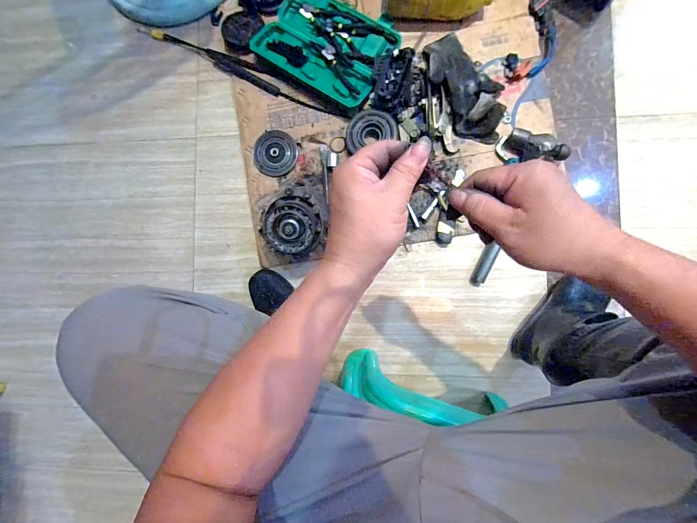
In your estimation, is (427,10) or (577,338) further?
(427,10)

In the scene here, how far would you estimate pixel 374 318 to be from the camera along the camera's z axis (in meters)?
0.746

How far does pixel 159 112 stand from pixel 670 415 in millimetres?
1074

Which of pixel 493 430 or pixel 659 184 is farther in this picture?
pixel 659 184

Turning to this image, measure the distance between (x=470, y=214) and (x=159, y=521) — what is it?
0.319 metres

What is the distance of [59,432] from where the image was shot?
788mm

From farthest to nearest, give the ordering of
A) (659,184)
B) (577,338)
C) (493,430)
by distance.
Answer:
(659,184)
(577,338)
(493,430)

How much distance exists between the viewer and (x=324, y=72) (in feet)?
2.476

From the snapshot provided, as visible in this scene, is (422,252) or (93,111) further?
(93,111)

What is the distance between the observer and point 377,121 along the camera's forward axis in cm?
72.1

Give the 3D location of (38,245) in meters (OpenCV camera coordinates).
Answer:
(-0.803, -0.041, 0.856)

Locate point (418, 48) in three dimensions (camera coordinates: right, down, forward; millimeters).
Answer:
(158, -478, 742)

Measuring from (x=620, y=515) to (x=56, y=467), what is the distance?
1088 millimetres

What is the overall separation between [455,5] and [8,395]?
1.394m

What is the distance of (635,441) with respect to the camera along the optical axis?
302mm

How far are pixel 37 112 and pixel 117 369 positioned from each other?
3.302ft

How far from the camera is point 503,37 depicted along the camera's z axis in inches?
28.93

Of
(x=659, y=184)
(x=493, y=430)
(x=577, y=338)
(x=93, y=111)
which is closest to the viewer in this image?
(x=493, y=430)

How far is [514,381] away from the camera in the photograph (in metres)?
0.705

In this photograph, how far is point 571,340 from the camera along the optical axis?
1.793 feet

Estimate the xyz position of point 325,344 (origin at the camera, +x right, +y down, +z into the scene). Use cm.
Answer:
(-1.9, 7.0, 28.0)

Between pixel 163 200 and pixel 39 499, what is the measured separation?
2.495ft

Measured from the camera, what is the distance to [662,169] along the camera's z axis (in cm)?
70.8
